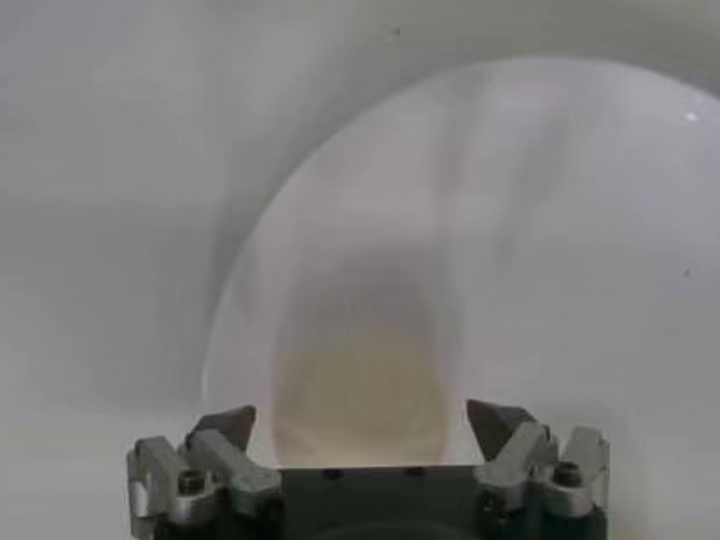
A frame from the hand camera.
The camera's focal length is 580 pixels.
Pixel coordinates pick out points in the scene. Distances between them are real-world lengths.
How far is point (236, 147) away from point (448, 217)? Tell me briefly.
Just about 10.8 centimetres.
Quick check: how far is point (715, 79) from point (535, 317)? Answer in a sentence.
They're about 15.2 centimetres apart.
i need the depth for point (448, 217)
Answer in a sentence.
It's about 27.7 centimetres away.
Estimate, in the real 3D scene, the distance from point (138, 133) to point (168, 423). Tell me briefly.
Somewhere around 14.2 centimetres.
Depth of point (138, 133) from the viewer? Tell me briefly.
Roughly 28.1 centimetres from the viewpoint.
